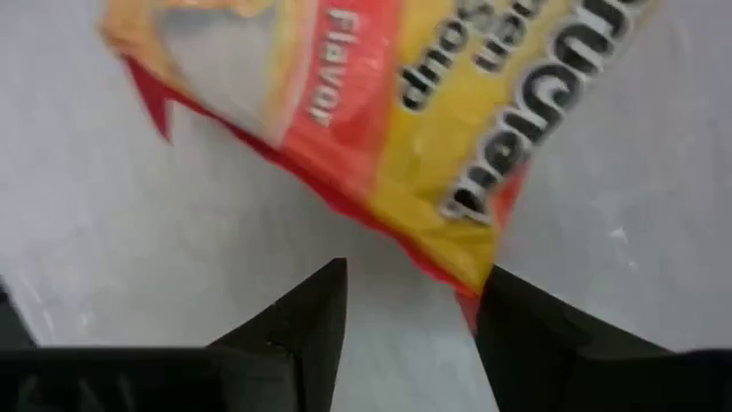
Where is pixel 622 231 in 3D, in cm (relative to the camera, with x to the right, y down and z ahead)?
(8.2, 0.8, 11.7)

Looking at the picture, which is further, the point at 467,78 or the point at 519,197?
the point at 519,197

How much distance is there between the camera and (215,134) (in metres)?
0.118

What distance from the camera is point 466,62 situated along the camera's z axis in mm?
77

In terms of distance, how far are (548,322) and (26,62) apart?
165 millimetres

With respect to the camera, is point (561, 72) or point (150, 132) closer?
point (561, 72)

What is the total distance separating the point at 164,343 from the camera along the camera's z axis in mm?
126

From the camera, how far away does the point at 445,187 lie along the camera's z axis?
0.080m

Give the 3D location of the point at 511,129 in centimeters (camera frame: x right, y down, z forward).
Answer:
(3.1, -1.7, 7.9)

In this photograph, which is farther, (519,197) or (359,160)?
(519,197)

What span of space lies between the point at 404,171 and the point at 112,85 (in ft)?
0.336

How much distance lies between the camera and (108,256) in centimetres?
12.3

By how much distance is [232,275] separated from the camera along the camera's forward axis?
0.404 ft

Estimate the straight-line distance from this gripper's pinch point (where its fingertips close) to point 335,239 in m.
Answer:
0.025

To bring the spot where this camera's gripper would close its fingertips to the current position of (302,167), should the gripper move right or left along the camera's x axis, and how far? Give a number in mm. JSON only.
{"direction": "left", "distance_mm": 24}

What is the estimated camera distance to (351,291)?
0.402 feet

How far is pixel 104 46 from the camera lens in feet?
0.379

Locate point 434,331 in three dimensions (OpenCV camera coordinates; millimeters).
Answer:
(22, 41, 123)

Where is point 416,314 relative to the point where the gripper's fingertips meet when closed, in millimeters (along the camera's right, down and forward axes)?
(6, 17, 13)

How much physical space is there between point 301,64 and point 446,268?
55 mm

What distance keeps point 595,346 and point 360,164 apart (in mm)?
53

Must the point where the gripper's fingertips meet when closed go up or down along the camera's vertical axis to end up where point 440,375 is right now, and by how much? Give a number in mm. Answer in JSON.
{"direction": "down", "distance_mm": 38}

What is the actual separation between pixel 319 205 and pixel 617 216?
0.311 ft

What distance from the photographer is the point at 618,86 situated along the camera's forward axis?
4.43 inches

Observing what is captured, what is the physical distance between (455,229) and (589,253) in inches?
2.51
